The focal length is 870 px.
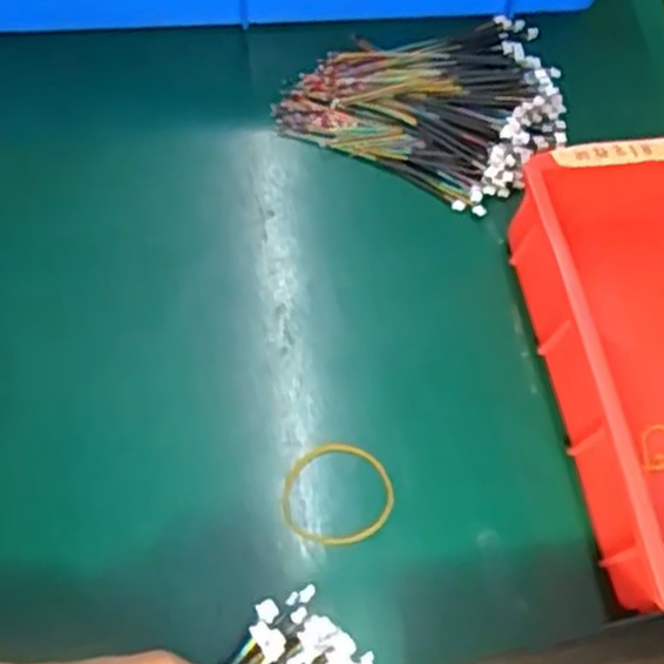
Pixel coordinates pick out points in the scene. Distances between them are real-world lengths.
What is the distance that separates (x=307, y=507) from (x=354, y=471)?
25 millimetres

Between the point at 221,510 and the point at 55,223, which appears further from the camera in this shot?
the point at 55,223

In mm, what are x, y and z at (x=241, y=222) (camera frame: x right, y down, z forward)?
(-45, -55, 431)

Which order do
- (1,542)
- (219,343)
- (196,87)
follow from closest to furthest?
(1,542), (219,343), (196,87)

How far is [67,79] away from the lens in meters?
0.468

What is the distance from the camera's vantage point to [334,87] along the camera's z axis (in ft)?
1.521

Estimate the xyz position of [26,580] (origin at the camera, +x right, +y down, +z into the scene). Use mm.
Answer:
(-121, 97, 359)

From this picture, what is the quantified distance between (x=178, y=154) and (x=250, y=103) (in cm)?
4.9

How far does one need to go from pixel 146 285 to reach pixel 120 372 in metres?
0.045

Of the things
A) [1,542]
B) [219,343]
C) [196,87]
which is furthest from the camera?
[196,87]

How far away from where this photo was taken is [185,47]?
481 mm

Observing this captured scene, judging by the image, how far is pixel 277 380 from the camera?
0.401m

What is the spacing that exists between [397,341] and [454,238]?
2.55 inches

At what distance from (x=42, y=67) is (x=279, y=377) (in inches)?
8.75

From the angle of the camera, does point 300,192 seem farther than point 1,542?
Yes

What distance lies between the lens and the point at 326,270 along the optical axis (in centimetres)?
42.8

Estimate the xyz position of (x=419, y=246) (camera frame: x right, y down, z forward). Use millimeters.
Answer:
(44, -44, 438)

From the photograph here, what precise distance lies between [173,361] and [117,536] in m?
0.080

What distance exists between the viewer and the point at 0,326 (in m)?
0.402

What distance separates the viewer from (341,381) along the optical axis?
405mm

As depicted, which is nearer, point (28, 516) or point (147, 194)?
point (28, 516)

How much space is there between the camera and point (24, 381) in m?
0.393

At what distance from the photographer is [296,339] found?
0.410 m
